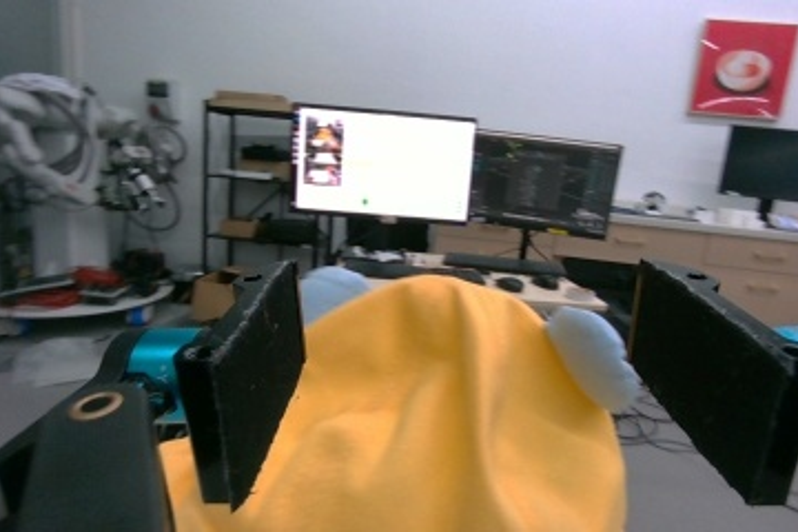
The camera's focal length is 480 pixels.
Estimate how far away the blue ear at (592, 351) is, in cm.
17.8
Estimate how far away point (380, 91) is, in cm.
290.2
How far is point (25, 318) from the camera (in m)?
2.224
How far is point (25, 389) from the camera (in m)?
1.885
